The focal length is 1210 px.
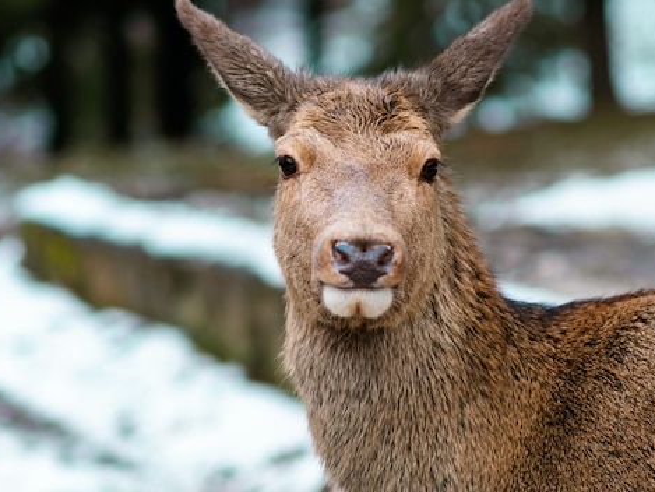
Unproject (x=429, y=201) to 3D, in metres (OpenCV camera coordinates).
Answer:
(0.36, -0.15, 4.26)

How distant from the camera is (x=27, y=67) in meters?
26.0

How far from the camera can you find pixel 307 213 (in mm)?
4145

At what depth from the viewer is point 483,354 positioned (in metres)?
4.37

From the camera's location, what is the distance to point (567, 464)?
4.15 metres

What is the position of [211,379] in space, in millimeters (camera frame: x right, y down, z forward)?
(-803, 924, 8401)

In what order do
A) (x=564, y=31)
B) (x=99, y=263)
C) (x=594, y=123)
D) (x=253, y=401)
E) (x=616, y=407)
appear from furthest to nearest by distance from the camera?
(x=564, y=31)
(x=594, y=123)
(x=99, y=263)
(x=253, y=401)
(x=616, y=407)

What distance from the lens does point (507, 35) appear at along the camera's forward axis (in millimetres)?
4701

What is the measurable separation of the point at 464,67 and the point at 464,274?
0.82m

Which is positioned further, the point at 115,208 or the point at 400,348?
the point at 115,208

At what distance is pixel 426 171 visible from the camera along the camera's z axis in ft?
14.1

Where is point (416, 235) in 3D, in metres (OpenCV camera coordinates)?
(0.30, -0.04, 4.12)

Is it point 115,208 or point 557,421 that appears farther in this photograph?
point 115,208

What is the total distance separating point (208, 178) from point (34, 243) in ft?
10.6

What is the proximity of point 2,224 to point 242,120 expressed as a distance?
11.3m

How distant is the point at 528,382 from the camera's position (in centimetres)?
437

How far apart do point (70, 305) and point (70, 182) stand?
2.64 meters

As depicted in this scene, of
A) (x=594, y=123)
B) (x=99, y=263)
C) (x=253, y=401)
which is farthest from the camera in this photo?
(x=594, y=123)

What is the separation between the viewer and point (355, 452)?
4222mm

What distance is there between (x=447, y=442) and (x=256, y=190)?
9227mm

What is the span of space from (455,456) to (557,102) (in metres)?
21.0

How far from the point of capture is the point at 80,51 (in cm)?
2616

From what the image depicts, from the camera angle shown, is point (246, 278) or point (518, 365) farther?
point (246, 278)
